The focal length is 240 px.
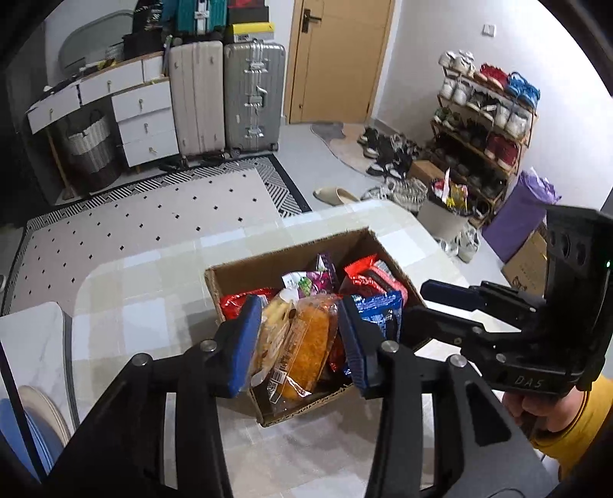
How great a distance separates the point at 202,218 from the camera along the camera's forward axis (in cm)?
126.7

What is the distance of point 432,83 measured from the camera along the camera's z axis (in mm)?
1806

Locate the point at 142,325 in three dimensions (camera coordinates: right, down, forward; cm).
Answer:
(-25.8, 13.5, 29.9)

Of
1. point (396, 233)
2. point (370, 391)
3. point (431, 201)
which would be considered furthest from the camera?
point (431, 201)

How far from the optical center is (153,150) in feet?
4.571

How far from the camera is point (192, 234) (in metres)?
1.178

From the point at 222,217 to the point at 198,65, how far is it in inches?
41.67

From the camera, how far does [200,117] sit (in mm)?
1401

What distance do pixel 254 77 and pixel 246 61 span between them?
145 millimetres

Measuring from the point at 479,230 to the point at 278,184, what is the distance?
5.494 feet

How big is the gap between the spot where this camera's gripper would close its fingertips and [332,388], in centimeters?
20.3

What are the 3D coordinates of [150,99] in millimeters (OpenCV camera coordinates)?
(-1015, -962, 1106)

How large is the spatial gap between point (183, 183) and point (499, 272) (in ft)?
7.938

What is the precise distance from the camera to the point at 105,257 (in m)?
0.989

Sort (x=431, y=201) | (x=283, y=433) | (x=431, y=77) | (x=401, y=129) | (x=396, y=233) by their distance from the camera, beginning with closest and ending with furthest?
1. (x=283, y=433)
2. (x=396, y=233)
3. (x=431, y=201)
4. (x=431, y=77)
5. (x=401, y=129)

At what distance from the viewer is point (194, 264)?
0.391 metres

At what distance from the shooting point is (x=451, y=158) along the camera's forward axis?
163.3cm

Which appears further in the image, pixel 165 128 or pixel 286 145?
pixel 286 145

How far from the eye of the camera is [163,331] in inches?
11.77

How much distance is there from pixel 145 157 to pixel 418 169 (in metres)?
2.140

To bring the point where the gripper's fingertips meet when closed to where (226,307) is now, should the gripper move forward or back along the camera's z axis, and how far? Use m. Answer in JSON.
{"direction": "forward", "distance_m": 0.115}

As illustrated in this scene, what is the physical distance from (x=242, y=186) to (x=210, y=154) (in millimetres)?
504

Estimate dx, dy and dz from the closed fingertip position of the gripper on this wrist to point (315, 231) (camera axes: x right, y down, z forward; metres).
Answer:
(0.030, -0.057, 0.358)

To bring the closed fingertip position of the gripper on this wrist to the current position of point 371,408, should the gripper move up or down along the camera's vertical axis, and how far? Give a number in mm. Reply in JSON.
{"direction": "down", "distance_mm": 196}

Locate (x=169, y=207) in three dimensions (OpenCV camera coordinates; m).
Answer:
(-0.834, -0.215, 1.298)

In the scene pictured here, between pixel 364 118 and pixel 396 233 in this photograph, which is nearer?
pixel 396 233

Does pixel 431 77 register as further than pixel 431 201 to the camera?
Yes
